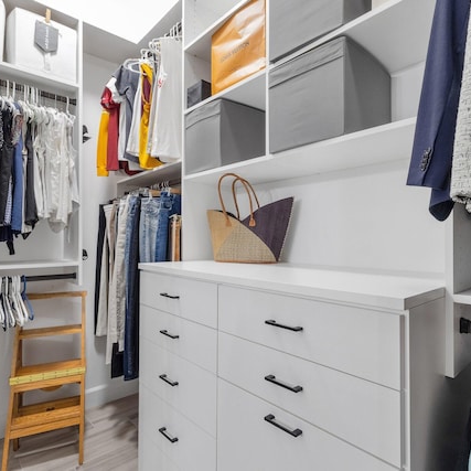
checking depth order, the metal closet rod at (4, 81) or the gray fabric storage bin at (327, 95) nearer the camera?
The gray fabric storage bin
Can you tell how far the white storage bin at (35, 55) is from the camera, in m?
~1.881 m
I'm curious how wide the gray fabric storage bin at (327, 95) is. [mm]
~382 mm
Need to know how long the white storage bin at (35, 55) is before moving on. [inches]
~15.1 in
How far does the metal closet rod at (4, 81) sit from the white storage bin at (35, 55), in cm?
~21.6 cm
